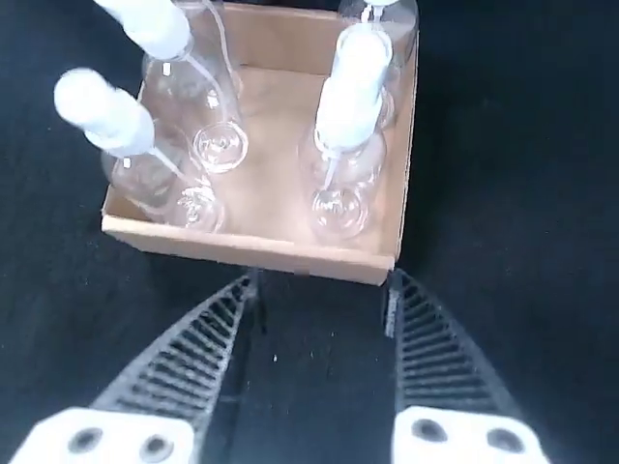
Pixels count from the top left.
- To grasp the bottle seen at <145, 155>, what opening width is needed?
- about 3.7 centimetres
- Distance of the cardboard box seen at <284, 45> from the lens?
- about 28.8 centimetres
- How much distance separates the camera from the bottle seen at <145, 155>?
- about 19.2 centimetres
